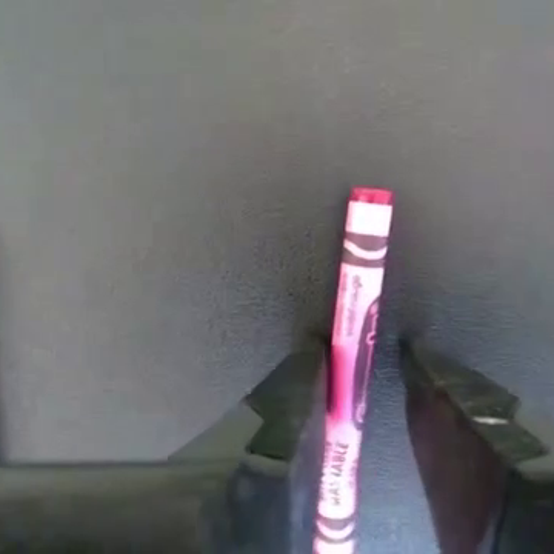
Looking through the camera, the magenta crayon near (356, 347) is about nine centimetres away.
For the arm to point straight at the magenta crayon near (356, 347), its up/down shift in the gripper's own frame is one centimetre up.
